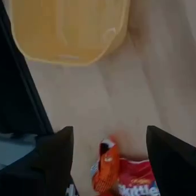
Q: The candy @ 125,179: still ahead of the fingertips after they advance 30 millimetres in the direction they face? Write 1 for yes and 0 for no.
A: 1
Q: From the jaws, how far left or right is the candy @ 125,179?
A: right by 28 millimetres
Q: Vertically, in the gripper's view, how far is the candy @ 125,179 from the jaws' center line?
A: down by 96 millimetres
